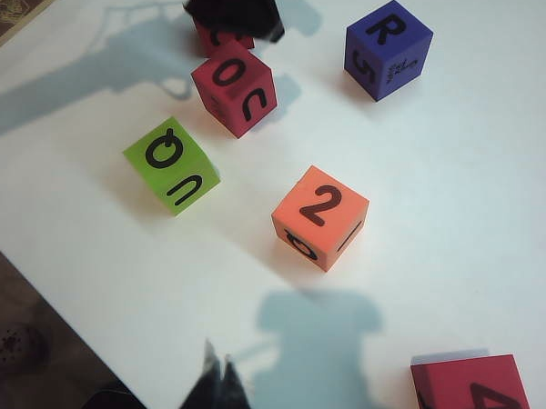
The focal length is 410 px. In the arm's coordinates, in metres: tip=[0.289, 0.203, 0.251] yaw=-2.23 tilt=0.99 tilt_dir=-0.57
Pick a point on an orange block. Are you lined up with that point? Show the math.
Orange block: pixel (320, 216)
Going straight down, the gripper lands at: (290, 394)
Offset right in the image ≈ 0.026 m
Offset up in the image ≈ 0.115 m
Image right, in the arm's axes = (cos(yaw), sin(yaw)) = (cos(-2.23), sin(-2.23)) = (-0.612, -0.790)
Image up, in the arm's axes = (-sin(yaw), cos(yaw)) = (0.790, -0.612)
Move = offset right × image right + offset up × image up = 0.026 × (-0.612, -0.790) + 0.115 × (0.790, -0.612) = (0.075, -0.091) m
New position = tip + move = (0.289, 0.203) + (0.075, -0.091) = (0.364, 0.112) m
Distance to move = √(0.075² + (-0.091)²) = 0.118 m
Lined up (within 0.02 m)? 0.118 ≥ 0.02, so no
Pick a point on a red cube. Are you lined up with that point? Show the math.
Red cube: pixel (233, 81)
Going straight down, the gripper lands at: (290, 394)
Offset right in the image ≈ -0.042 m
Offset up in the image ≈ 0.239 m
Image right, in the arm's axes = (cos(yaw), sin(yaw)) = (cos(-2.23), sin(-2.23)) = (-0.612, -0.790)
Image up, in the arm's axes = (-sin(yaw), cos(yaw)) = (0.790, -0.612)
Move = offset right × image right + offset up × image up = -0.042 × (-0.612, -0.790) + 0.239 × (0.790, -0.612) = (0.215, -0.113) m
New position = tip + move = (0.289, 0.203) + (0.215, -0.113) = (0.504, 0.090) m
Distance to move = √(0.215² + (-0.113)²) = 0.243 m
Lined up (within 0.02 m)? 0.243 ≥ 0.02, so no
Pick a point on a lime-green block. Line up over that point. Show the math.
Lime-green block: pixel (166, 157)
Going straight down, the gripper lands at: (290, 394)
Offset right in the image ≈ -0.094 m
Offset up in the image ≈ 0.170 m
Image right, in the arm's axes = (cos(yaw), sin(yaw)) = (cos(-2.23), sin(-2.23)) = (-0.612, -0.790)
Image up, in the arm's axes = (-sin(yaw), cos(yaw)) = (0.790, -0.612)
Move = offset right × image right + offset up × image up = -0.094 × (-0.612, -0.790) + 0.170 × (0.790, -0.612) = (0.192, -0.030) m
New position = tip + move = (0.289, 0.203) + (0.192, -0.030) = (0.481, 0.173) m
Distance to move = √(0.192² + (-0.030)²) = 0.194 m
Lined up to begin with (within 0.02 m)? 0.194 ≥ 0.02, so no
